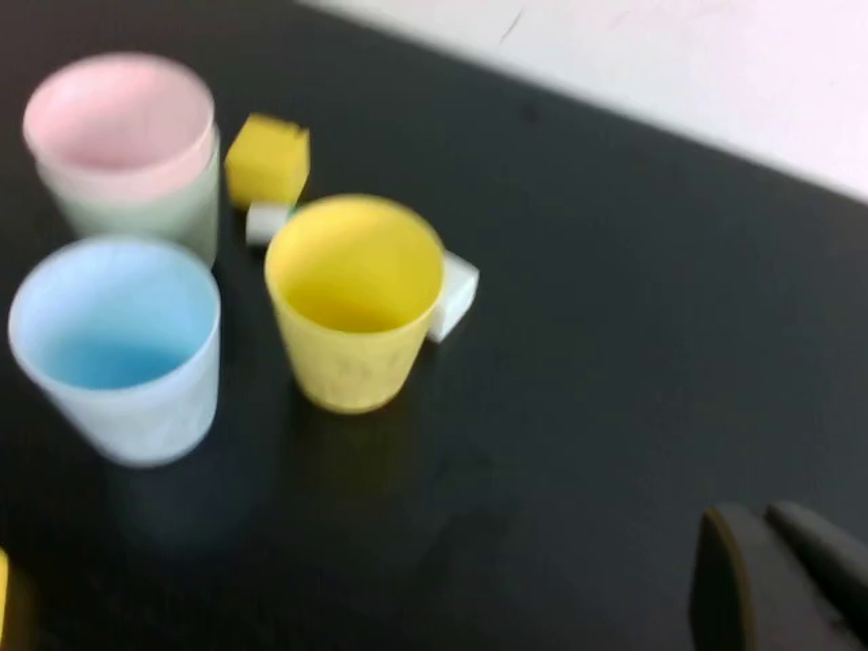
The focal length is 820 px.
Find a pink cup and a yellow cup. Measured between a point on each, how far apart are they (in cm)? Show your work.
Pink cup: pixel (118, 125), depth ≈ 40.7 cm
Yellow cup: pixel (354, 265), depth ≈ 40.6 cm
Difference in the image plane ≈ 13.5 cm
Depth difference = 40.7 - 40.6 = 0.1 cm
Total distance = sqrt(difference in the image plane^2 + depth difference^2) = sqrt(13.5^2 + 0.1^2) = 13.5 cm
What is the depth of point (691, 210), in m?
0.51
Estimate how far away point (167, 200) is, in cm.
37.5
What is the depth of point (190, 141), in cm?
40.4
